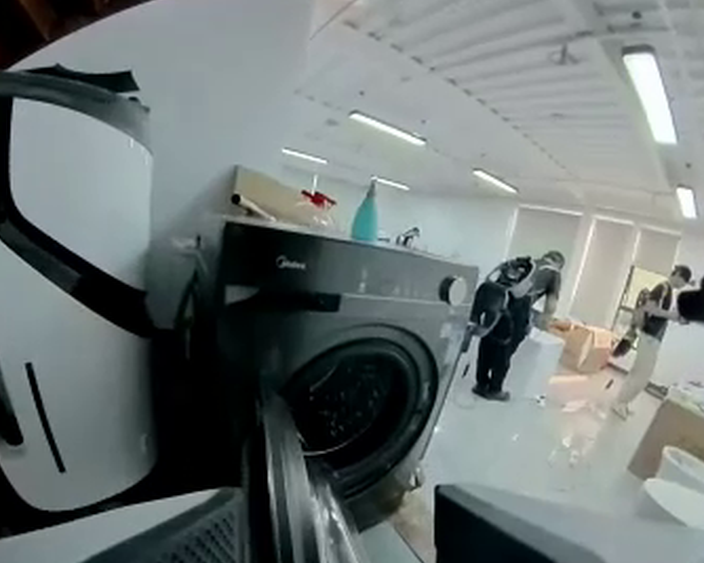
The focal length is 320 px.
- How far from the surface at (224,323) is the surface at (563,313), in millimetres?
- The distance is about 6349 millimetres.
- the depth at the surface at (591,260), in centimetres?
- 519.5 centimetres.
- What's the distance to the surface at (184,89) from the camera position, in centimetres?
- The depth is 147.7 centimetres.
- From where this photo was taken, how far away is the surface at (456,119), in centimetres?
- Somewhere near 400.7 centimetres.
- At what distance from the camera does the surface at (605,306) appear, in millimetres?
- About 4919 millimetres.
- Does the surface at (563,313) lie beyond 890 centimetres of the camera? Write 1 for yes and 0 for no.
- 0
